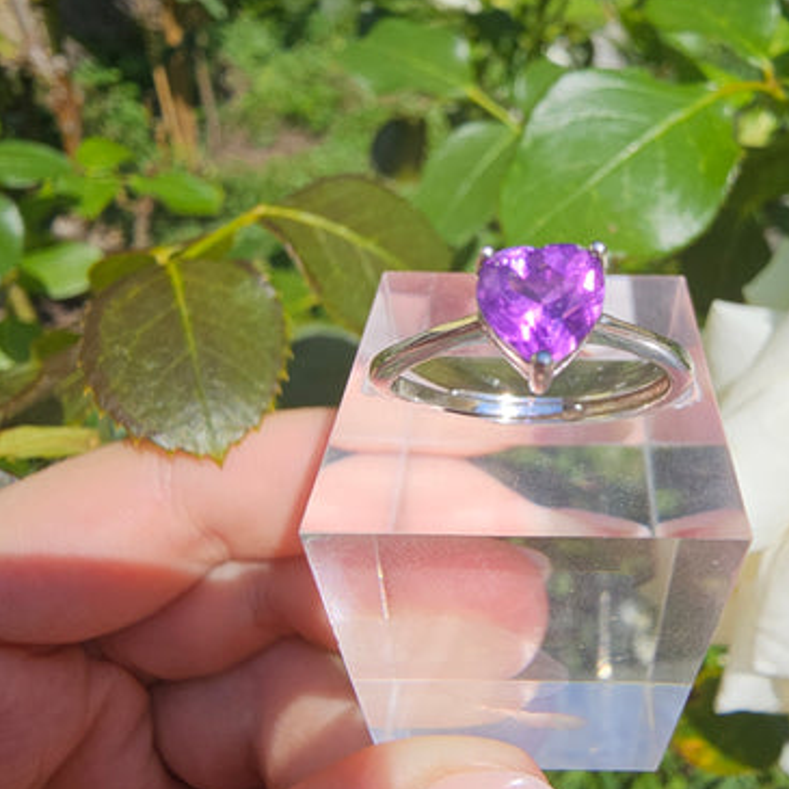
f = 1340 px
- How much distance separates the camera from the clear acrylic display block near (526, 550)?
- 7.6 centimetres
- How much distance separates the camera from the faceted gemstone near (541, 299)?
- 8.3 centimetres
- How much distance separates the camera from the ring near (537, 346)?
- 8.5 centimetres
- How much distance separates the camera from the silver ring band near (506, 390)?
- 9.0 centimetres
